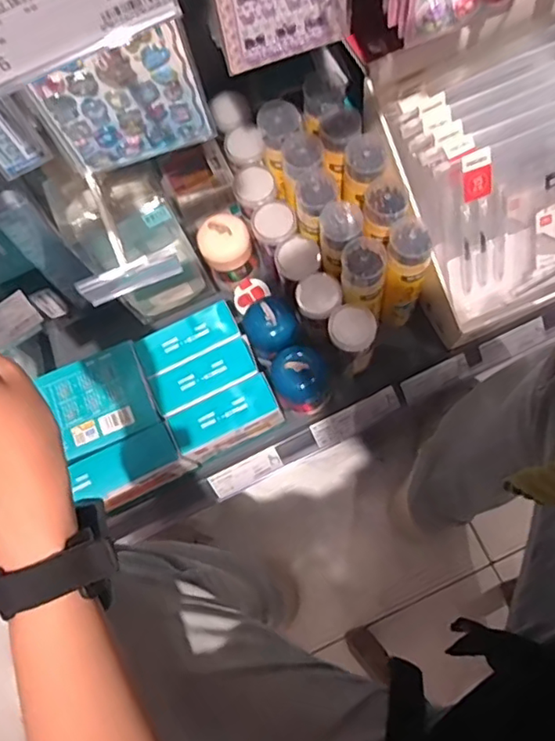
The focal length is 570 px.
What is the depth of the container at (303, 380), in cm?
68.7
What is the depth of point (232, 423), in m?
0.65
